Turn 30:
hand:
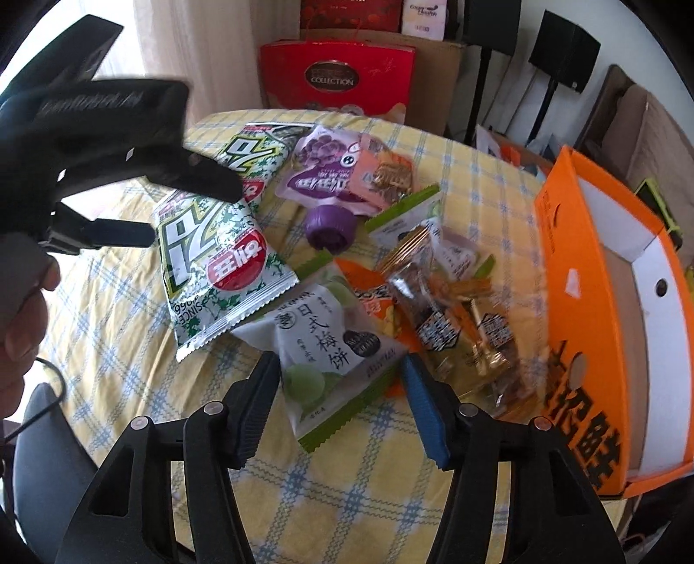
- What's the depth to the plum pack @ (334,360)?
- 4.2 inches.
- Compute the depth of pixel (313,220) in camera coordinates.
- 6.0 inches.
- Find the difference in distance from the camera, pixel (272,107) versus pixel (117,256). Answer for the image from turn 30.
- 13.6 inches.
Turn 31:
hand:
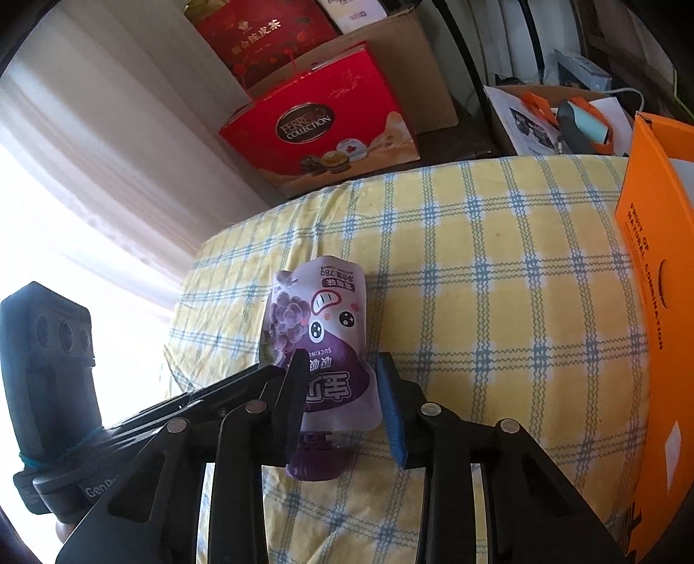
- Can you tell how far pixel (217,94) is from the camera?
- 16.0 inches.
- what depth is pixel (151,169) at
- 11.5 inches.
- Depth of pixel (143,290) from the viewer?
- 13.2 inches.
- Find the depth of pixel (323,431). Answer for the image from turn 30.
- 4.1 inches.
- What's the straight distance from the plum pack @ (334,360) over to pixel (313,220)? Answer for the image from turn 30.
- 3.3 inches.
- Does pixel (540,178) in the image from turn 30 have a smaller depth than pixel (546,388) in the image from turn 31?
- No.
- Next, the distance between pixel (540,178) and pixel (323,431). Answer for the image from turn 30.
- 26.1 inches.
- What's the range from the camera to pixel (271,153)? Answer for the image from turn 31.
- 18.6 inches.
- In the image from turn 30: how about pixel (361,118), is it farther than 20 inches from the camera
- No.
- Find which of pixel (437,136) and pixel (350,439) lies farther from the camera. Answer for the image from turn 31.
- Pixel (437,136).
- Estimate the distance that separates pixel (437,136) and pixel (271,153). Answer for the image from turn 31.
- 13.2 inches.
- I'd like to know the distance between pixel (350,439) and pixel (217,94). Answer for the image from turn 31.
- 24.3 inches.
